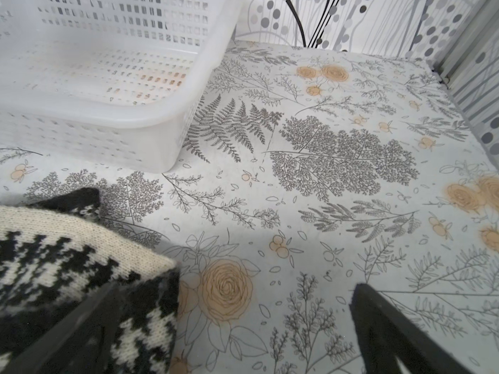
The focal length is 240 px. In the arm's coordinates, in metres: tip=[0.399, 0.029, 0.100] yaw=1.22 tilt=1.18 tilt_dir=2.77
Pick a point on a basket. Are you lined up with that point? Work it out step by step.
Basket: at (62, 51)
Spot straight below the gripper: (228, 332)
Offset right in the picture ≈ -0.244 m
Offset up in the picture ≈ 0.301 m
Picture right, in the arm's axes = (cos(yaw), sin(yaw)) = (cos(1.22), sin(1.22)) = (0.344, 0.939)
Picture up, in the arm's axes = (-sin(yaw), cos(yaw)) = (-0.939, 0.344)
Move = offset right × picture right + offset up × picture up = -0.244 × (0.344, 0.939) + 0.301 × (-0.939, 0.344) = (-0.367, -0.126) m
Target = tip + move = (0.399, 0.029) + (-0.367, -0.126) = (0.032, -0.097) m
Length of the move = √((-0.367)² + (-0.126)²) = 0.388 m
Lined up (within 0.02 m)? 0.388 ≥ 0.02, so no
